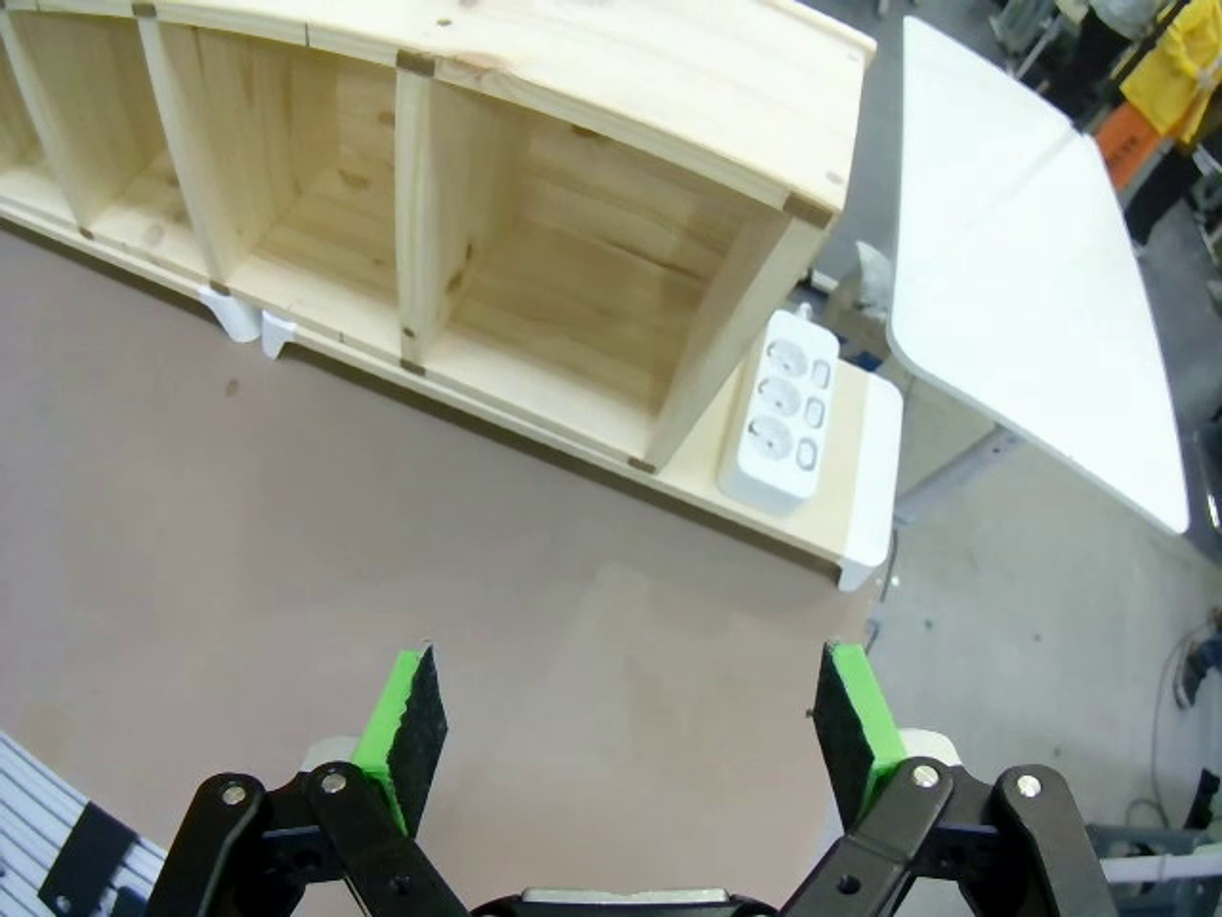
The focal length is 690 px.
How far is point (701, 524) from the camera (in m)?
0.580
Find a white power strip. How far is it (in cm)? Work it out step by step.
Location: (774, 449)
Edges: (738, 402), (827, 424)
Size in pixels = sqrt((827 - 738)**2 + (424 - 402)**2) = 92 px
Real size ~ 7.6 cm
Distance = focal length * real size / size in pixels = 690 * 7.6 / 92 = 57.0 cm
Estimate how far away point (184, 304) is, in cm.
54.7
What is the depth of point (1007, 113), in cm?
118.6
